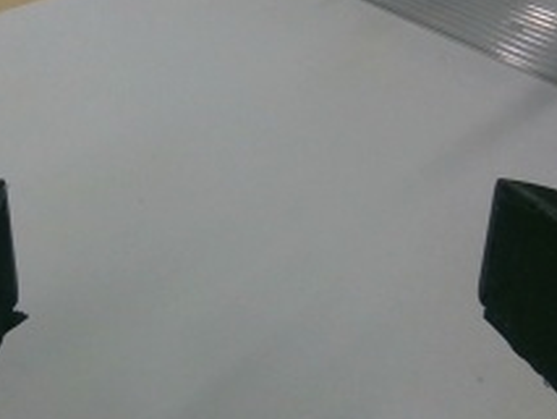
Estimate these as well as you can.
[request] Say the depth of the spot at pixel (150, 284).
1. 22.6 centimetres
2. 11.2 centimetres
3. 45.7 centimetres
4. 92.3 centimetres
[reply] 1.
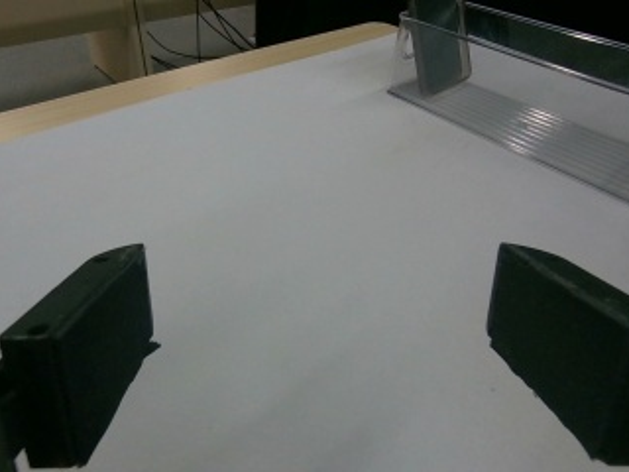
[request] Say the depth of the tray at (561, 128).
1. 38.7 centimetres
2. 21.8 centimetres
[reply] 1.
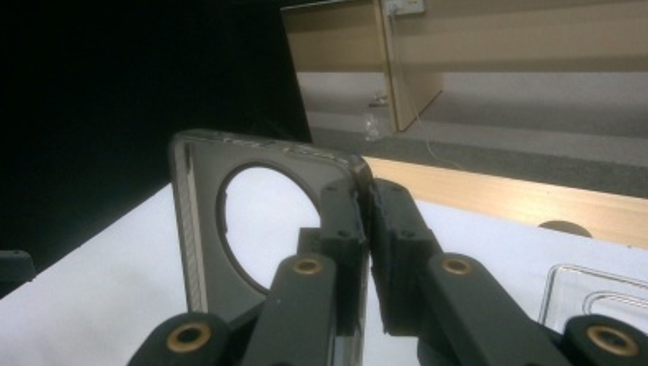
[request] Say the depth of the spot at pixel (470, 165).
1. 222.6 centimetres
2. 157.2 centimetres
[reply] 2.
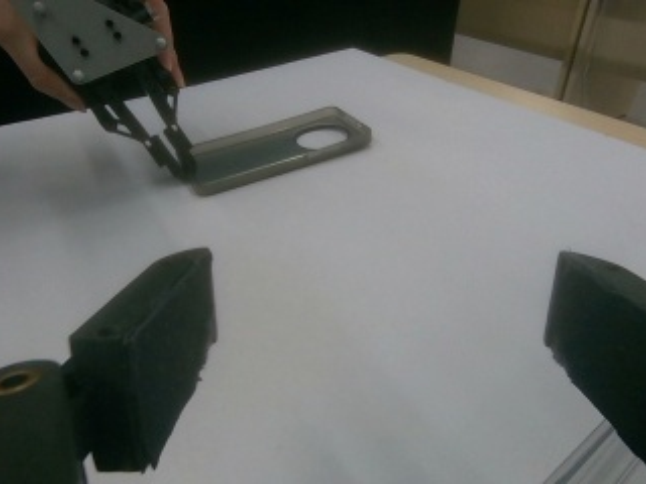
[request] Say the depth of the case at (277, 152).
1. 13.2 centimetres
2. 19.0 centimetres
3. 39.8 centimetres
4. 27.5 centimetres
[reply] 3.
